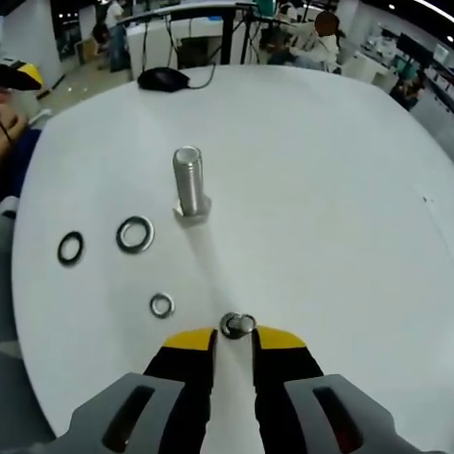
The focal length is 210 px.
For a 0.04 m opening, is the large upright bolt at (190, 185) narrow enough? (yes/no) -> yes
